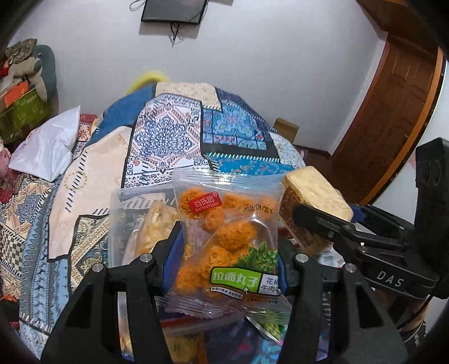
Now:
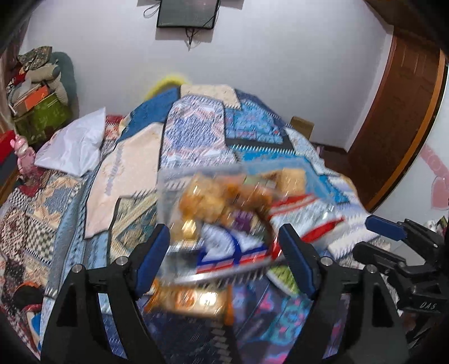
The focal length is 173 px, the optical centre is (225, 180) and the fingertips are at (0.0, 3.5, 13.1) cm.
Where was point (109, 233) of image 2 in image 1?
[69, 260]
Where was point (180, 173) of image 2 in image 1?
[143, 189]
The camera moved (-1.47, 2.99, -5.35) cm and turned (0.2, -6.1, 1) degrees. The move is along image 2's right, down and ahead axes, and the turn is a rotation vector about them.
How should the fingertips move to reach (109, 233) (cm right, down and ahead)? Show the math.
Same point in image 1: (69, 260)
Lens distortion: too large to triangulate
Depth by eye ≈ 22.2 cm
Right of the camera ≈ -18.5 cm
Down from the camera ≈ 8.5 cm
From the fingertips = (right, down, depth) − fingertips = (-18.5, 8.5, 22.2) − (0.0, 3.5, 13.1) = (-18.5, 5.0, 9.1) cm
Between the fingers? no
